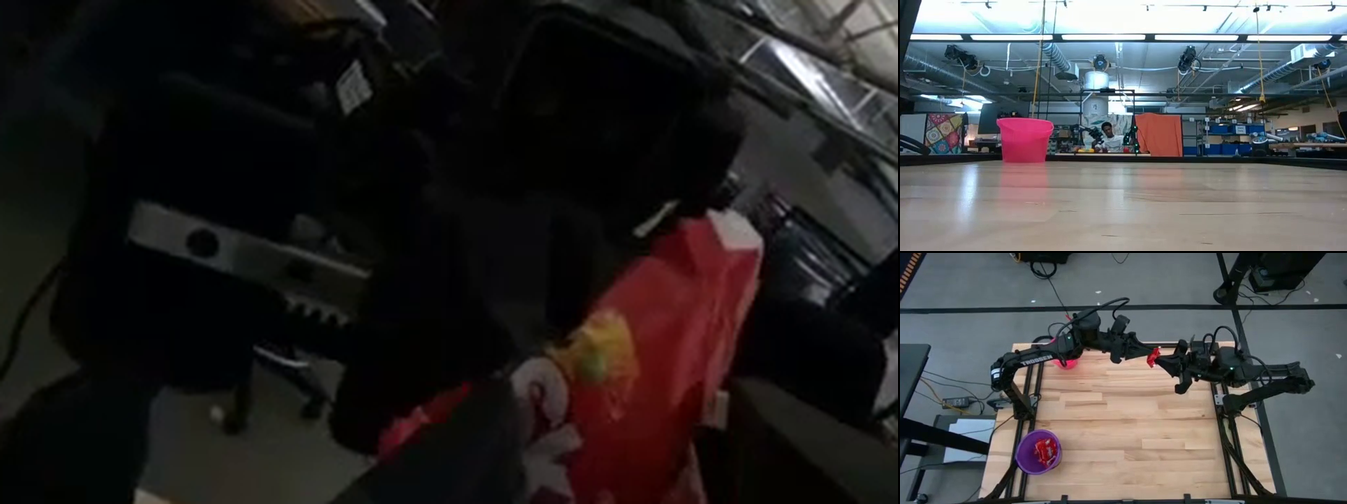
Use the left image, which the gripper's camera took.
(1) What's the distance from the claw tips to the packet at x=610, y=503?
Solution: 0.5 inches
